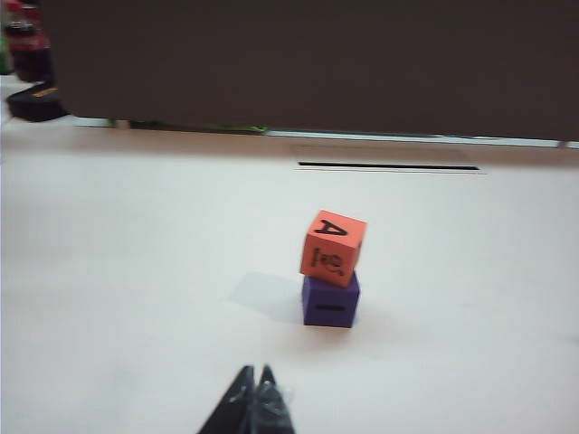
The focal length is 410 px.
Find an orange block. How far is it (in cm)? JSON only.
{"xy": [335, 235], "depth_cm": 39.1}
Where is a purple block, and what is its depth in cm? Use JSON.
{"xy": [330, 303], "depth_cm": 40.8}
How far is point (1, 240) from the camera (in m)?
0.476
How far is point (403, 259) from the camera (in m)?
0.542
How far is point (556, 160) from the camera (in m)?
0.927
